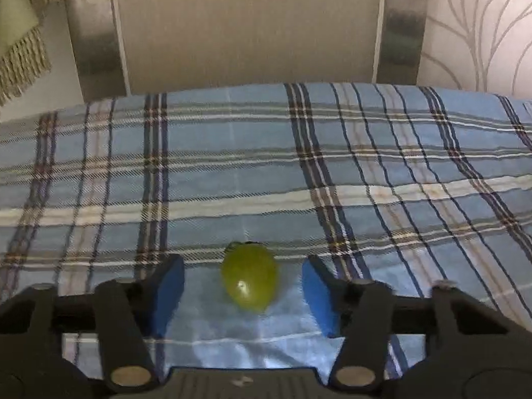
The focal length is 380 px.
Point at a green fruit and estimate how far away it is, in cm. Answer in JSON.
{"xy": [249, 265], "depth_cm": 17.1}
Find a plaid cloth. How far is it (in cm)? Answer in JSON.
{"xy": [407, 187], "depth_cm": 24.1}
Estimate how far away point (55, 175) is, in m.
0.25
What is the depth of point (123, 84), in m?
0.40
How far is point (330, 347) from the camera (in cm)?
15.3
